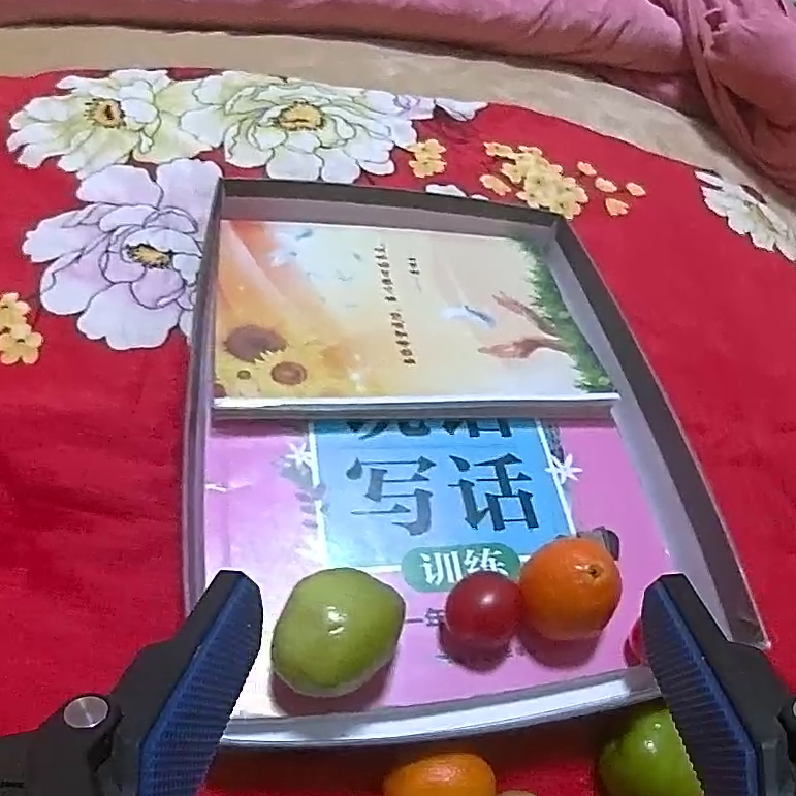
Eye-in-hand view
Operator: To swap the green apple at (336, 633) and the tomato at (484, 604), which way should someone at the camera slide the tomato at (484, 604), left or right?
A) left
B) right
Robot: A
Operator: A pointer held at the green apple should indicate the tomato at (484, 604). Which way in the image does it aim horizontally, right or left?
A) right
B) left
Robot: A
